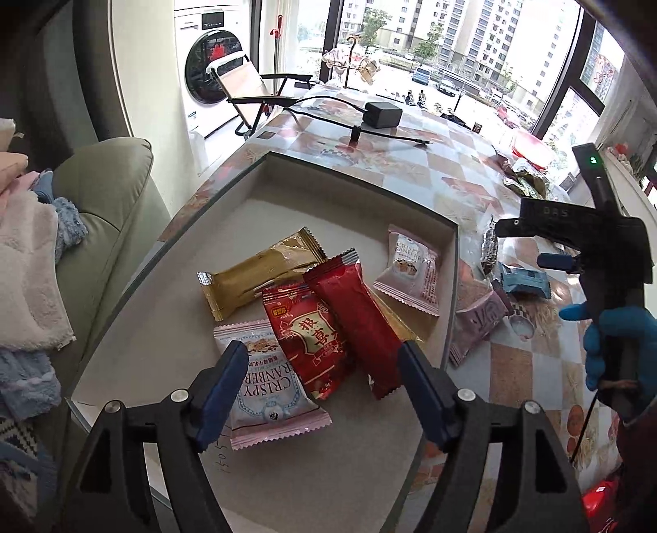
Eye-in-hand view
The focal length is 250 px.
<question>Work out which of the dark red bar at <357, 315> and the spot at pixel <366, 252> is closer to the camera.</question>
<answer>dark red bar at <357, 315></answer>
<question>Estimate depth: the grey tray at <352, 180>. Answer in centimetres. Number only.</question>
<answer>22.6</answer>
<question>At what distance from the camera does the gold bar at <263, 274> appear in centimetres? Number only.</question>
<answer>17.2</answer>
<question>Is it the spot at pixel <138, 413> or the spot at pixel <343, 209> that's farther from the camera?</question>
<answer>spot at pixel <343, 209></answer>
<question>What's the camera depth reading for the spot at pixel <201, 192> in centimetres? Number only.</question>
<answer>23.8</answer>
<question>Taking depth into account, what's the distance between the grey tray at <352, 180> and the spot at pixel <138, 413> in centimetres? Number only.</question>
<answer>23.6</answer>
